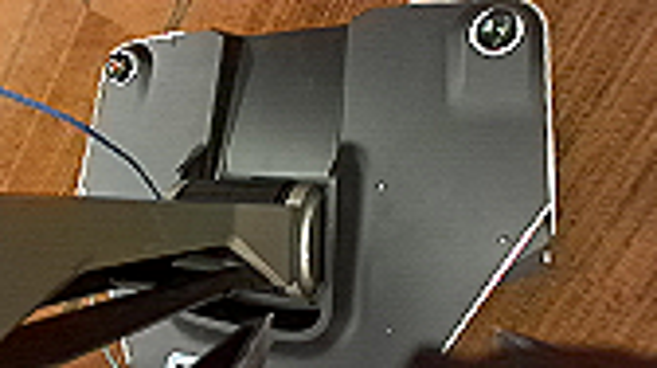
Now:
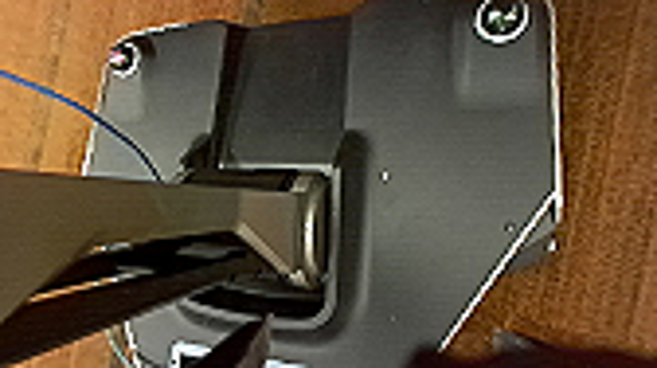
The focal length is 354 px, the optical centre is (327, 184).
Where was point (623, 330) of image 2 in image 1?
out of view
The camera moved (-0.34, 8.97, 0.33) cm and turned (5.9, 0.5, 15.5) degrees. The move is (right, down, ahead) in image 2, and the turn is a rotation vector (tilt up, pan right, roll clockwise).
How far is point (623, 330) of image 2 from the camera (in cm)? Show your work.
Match in image 1: out of view, so can't triangulate
Estimated depth ≈ 57.9 cm
